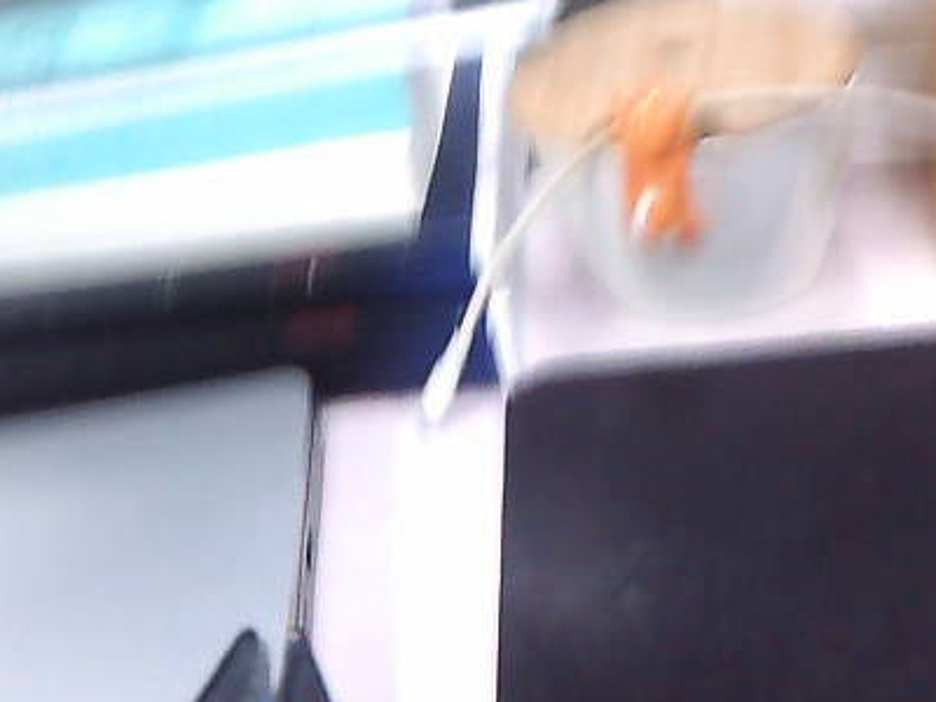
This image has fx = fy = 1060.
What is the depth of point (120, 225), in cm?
36.7
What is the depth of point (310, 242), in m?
0.351
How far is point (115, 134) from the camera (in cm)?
35.8
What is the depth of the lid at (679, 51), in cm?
31.8
